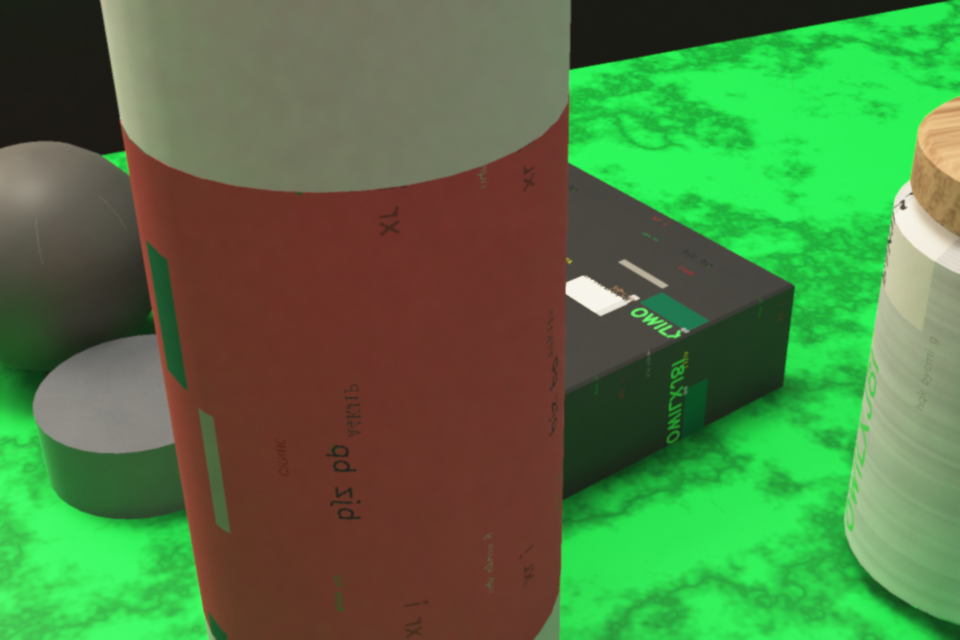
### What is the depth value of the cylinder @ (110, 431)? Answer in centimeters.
37.4 centimeters.

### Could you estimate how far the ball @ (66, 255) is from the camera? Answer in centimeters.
39.7 centimeters.

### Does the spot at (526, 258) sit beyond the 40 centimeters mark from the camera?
No.

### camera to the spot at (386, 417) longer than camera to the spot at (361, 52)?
Yes.

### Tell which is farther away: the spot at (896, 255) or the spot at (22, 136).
The spot at (22, 136).

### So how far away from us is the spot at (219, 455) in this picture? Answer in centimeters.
24.8 centimeters.

